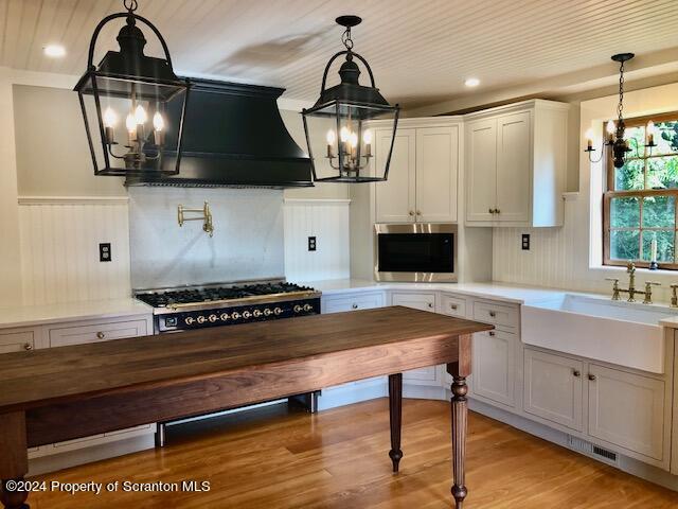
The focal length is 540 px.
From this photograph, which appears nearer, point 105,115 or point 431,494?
point 105,115

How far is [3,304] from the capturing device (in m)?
3.51

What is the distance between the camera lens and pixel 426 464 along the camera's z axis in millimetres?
3225

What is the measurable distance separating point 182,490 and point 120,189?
211 centimetres

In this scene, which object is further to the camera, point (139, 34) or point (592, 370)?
point (592, 370)

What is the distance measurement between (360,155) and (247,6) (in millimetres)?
958

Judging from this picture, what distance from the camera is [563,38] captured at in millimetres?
3010

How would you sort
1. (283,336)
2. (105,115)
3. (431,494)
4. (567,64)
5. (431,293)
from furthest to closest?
1. (431,293)
2. (567,64)
3. (431,494)
4. (283,336)
5. (105,115)

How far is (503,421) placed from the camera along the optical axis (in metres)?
3.88

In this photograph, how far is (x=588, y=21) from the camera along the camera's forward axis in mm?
2734

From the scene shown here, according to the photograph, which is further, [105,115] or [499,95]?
[499,95]

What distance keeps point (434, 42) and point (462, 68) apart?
2.02 ft

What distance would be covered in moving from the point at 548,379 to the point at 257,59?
9.04ft

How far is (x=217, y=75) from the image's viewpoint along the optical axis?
3.82 meters

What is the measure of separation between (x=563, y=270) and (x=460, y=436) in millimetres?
2030

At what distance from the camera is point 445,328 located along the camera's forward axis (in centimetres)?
254

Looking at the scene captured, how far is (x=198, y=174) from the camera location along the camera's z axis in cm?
365

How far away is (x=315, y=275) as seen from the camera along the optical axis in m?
4.80

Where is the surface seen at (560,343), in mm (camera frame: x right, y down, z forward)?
(1375, 548, 3316)

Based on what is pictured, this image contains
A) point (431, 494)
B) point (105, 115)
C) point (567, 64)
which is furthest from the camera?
point (567, 64)

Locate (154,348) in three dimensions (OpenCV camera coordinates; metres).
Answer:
(-0.77, 0.39, 2.23)

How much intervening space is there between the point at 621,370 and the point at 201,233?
301 cm

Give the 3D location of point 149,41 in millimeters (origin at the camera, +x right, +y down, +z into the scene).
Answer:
(-1058, -1188, 2994)
